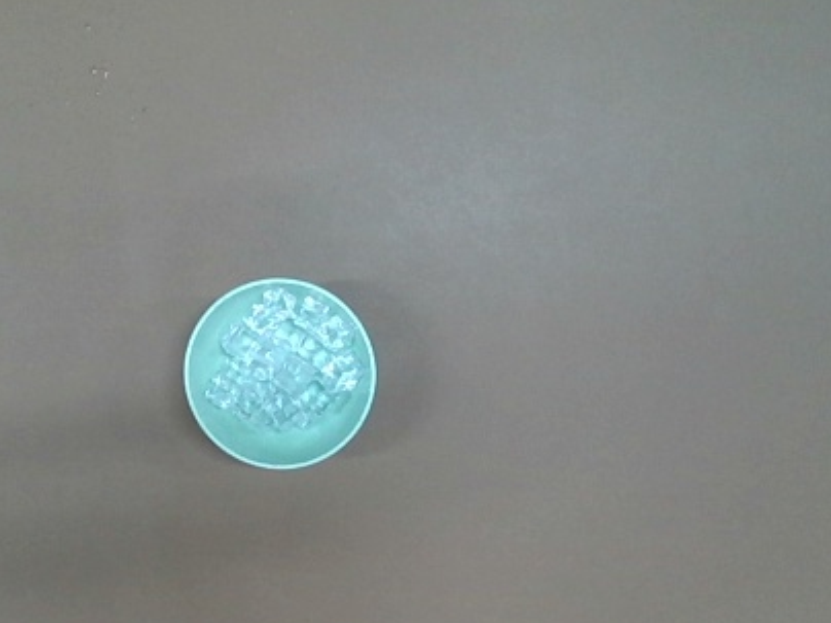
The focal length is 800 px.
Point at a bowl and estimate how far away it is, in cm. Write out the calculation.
Location: (204, 410)
Edges: (184, 374), (377, 374)
Apparent size = 377 - 184 = 193 px
True size ≈ 13.7 cm
Depth = focal length · true size / apparent size = 800 · 13.7 / 193 = 56.8 cm
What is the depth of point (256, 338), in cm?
57.5
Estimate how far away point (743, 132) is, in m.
0.574
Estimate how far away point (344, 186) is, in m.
0.583
